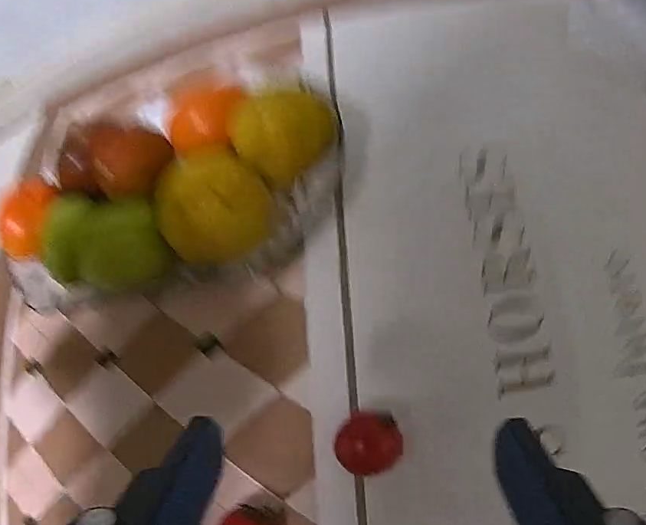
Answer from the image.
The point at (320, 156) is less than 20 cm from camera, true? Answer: no
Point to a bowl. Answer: (283, 240)
